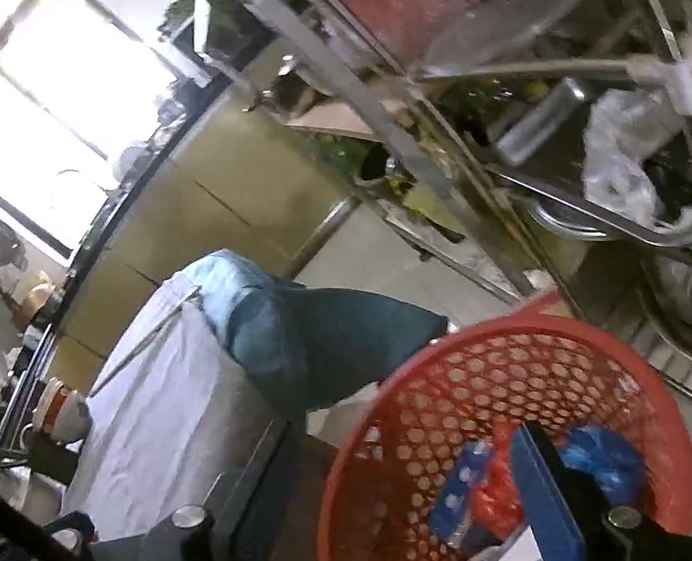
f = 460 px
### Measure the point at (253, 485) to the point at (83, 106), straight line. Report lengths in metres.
Straight line: 2.45 m.

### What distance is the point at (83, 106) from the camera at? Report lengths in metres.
1.92 m, roughly.

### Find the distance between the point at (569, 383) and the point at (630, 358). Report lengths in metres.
Roughly 0.08 m.

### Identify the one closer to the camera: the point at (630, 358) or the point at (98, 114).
The point at (630, 358), I think.

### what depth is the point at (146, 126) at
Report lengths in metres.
Roughly 1.94 m from the viewpoint.

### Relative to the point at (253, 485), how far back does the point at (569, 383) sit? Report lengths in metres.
It's 0.19 m farther away.

